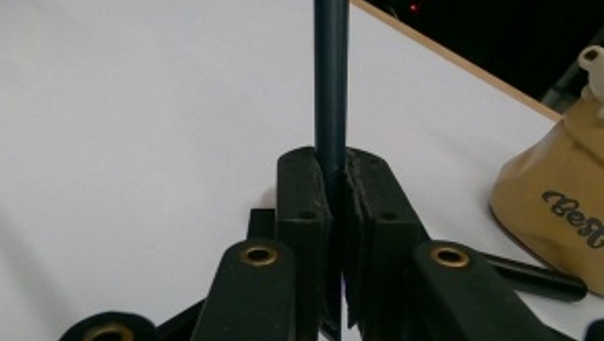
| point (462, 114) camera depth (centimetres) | 34.0 |
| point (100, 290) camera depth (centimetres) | 14.5 |
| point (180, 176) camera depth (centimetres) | 19.6 |
